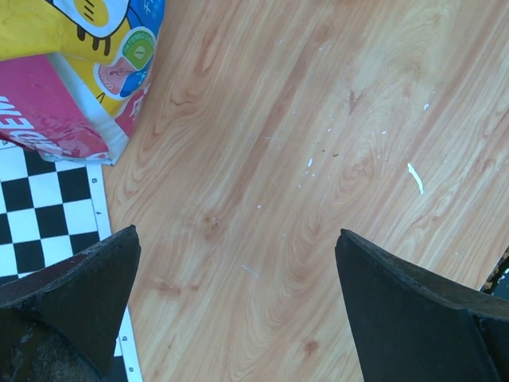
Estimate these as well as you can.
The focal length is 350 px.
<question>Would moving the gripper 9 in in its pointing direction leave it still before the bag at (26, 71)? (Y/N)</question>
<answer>N</answer>
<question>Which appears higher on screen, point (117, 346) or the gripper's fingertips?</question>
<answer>In the picture, the gripper's fingertips appear higher than point (117, 346).</answer>
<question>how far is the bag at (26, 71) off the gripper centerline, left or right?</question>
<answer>It's 0.127 m left.</answer>
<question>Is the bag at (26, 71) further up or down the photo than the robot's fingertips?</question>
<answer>In the photo, the bag at (26, 71) appears further up.</answer>
